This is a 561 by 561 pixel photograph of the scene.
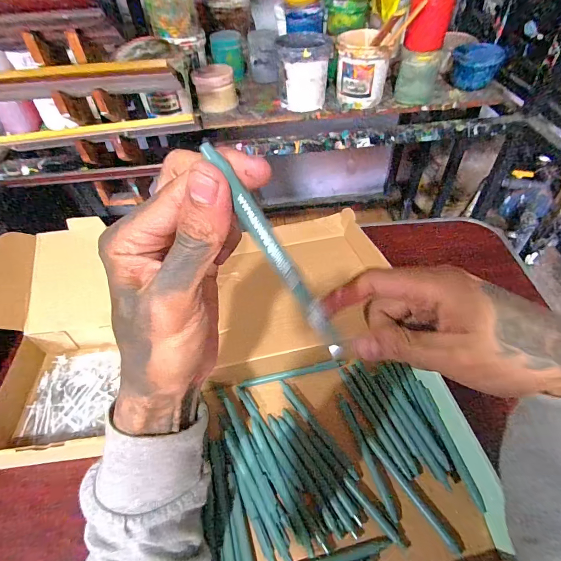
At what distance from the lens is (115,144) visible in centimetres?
61.8

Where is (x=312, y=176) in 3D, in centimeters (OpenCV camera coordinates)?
(15.8, -50.3, 169.1)

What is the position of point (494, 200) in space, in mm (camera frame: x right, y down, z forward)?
(775, -289, 1252)

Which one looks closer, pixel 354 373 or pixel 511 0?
pixel 354 373

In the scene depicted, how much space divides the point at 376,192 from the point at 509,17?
2.731ft

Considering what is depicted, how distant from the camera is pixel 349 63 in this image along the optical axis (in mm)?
743

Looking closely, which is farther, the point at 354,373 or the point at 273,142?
the point at 273,142

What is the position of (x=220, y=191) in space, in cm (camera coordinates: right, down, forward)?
(-2.5, -3.6, 14.3)

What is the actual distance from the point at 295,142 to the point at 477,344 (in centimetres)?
65.6

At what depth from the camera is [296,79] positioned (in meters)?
0.76

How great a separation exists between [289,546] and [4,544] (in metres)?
0.42

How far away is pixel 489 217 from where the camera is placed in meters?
1.29

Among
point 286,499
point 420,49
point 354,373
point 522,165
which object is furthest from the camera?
point 522,165

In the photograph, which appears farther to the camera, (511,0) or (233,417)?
(511,0)

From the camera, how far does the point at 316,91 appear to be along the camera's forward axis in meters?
0.77

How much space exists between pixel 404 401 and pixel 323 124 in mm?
647

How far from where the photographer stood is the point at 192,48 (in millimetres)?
800

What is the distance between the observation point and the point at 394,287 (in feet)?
0.71

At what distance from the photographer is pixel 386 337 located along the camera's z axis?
220mm

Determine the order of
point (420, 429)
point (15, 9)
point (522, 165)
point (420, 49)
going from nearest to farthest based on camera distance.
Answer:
point (420, 429)
point (15, 9)
point (420, 49)
point (522, 165)

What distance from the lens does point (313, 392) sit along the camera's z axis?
17.57 inches

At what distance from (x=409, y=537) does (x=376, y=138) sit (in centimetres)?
71.7

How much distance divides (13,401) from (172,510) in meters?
0.35
